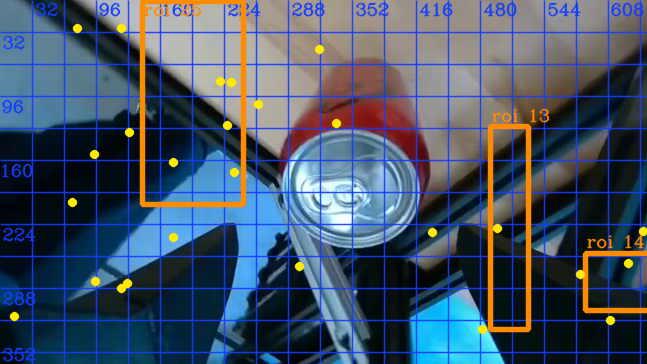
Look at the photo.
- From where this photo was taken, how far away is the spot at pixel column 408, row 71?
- 22.3 cm.
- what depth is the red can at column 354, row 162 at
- 13.1 cm.
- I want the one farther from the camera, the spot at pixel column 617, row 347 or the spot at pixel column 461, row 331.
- The spot at pixel column 461, row 331.
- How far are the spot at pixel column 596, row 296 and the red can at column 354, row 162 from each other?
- 8.5 cm.
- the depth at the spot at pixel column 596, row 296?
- 6.2 cm.
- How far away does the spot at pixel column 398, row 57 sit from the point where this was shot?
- 21.9 cm.
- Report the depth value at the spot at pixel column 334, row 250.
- 27.0 cm.
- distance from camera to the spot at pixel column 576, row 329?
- 6.6 cm.
